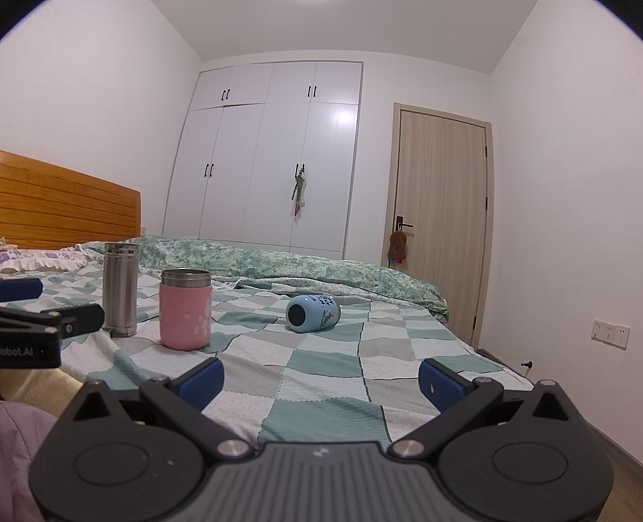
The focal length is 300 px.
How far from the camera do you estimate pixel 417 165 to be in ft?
7.456

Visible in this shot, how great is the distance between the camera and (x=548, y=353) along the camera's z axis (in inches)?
52.95

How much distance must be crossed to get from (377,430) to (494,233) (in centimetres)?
253.7

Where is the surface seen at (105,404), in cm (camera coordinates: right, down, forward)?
(-6.2, 3.2, 6.3)

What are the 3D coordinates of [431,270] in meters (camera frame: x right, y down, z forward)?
(0.878, -0.158, 2.320)

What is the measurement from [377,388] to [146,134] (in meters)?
2.746

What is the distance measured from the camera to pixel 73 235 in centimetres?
138.1

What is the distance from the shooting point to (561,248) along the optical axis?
1314 mm

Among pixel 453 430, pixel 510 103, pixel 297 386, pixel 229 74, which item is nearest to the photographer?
pixel 453 430

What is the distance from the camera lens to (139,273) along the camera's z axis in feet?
3.650

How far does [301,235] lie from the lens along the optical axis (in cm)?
241.6

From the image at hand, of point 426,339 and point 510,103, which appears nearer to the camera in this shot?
point 426,339

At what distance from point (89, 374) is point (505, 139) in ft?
9.420

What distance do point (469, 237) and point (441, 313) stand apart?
1482mm

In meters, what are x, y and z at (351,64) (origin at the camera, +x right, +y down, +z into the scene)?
(0.274, -2.182, 2.265)

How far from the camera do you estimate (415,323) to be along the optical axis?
0.710 metres

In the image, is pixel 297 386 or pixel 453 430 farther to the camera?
pixel 297 386

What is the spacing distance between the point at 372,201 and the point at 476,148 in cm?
111.6

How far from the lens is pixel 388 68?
7.315ft

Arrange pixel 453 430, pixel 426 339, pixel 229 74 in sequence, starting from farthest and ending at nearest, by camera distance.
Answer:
pixel 229 74 > pixel 426 339 > pixel 453 430

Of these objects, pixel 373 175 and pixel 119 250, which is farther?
pixel 373 175

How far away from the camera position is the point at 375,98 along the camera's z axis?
7.442ft

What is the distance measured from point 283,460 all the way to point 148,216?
284.5 centimetres
